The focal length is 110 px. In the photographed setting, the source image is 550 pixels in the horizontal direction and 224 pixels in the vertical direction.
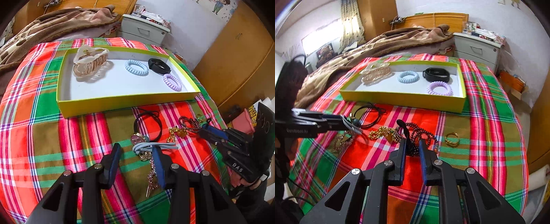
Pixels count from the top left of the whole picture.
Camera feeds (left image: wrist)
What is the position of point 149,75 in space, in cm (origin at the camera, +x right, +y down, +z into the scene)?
(3.1, -9.9, 22.6)

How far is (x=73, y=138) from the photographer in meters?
0.112

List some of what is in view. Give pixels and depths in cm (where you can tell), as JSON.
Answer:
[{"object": "black cord", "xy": [149, 123]}, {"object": "brown blanket", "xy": [56, 24]}, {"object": "blue coil tie", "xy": [136, 67]}, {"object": "white nightstand", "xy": [144, 30], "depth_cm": 64.0}, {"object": "purple coil tie", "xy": [172, 82]}, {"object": "yellow-rimmed white tray", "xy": [120, 101], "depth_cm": 13.6}]

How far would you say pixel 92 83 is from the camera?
16.1 centimetres

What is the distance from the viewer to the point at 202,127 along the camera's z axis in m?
0.173

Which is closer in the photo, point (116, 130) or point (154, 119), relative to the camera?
point (116, 130)

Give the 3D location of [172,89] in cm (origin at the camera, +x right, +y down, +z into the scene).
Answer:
(8.4, -6.7, 22.8)

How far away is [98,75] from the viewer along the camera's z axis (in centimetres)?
17.5

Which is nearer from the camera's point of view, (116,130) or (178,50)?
(116,130)

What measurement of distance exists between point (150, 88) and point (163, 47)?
1053mm

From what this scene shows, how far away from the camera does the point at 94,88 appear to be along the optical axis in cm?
15.8

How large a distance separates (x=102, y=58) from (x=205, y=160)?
0.907 ft

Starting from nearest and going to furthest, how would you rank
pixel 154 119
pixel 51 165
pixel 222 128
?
pixel 51 165 → pixel 154 119 → pixel 222 128

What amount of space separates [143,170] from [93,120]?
9.1 centimetres

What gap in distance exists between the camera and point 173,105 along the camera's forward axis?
202 millimetres

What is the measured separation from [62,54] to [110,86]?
7.05 inches

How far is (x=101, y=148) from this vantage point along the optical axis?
0.119 m

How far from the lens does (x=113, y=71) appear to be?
0.192 metres
